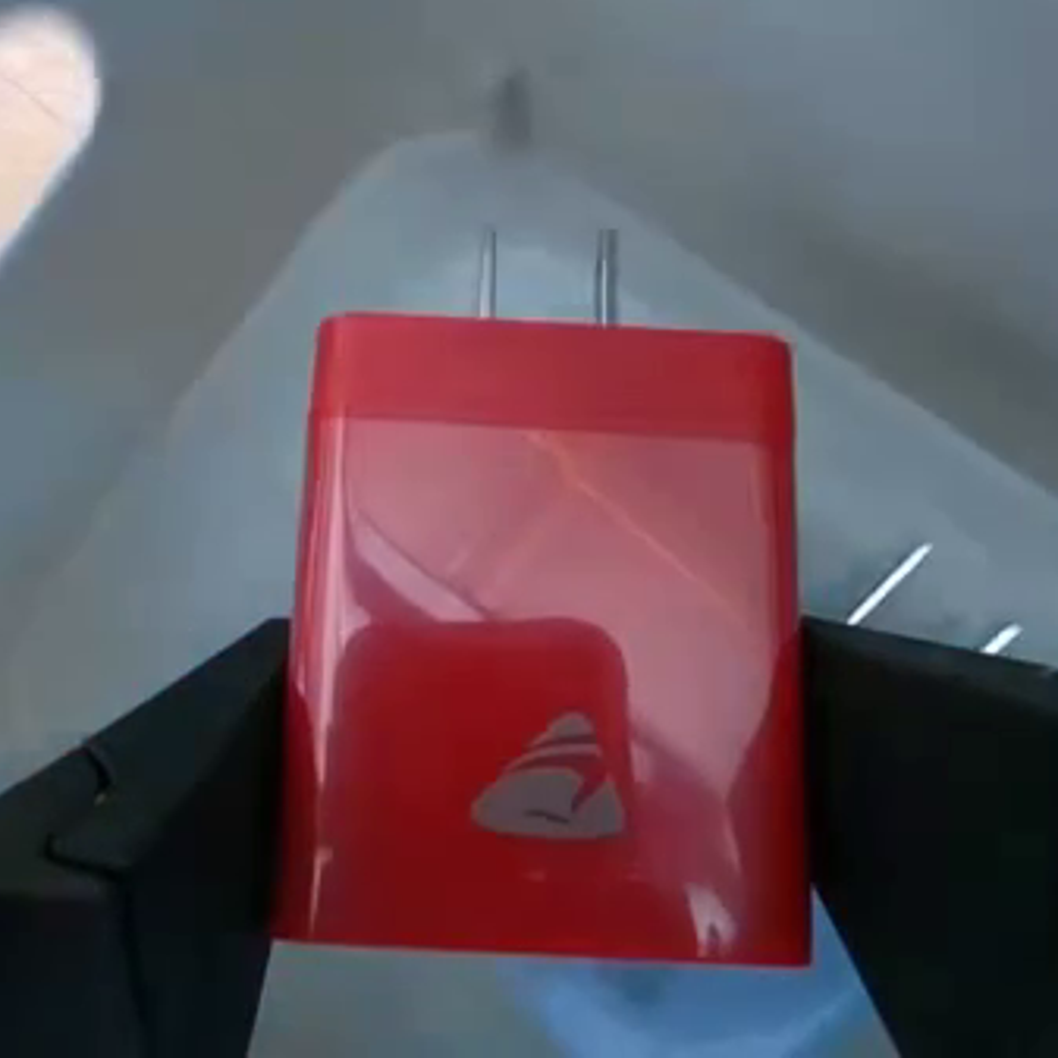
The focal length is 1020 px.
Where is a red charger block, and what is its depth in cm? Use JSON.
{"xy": [547, 701], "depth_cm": 8.4}
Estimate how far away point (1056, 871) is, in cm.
6.1
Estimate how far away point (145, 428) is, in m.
0.174
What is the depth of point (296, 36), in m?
0.177
